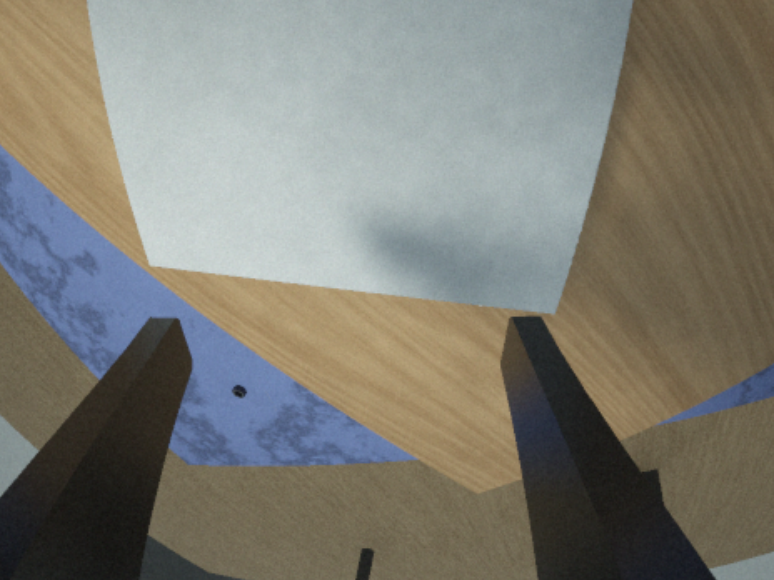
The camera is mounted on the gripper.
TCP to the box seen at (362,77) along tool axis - 8.0 centimetres
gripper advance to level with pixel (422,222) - 8.1 centimetres
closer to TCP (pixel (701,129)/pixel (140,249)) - pixel (701,129)
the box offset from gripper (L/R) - 0.3 centimetres to the right
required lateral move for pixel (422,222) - right
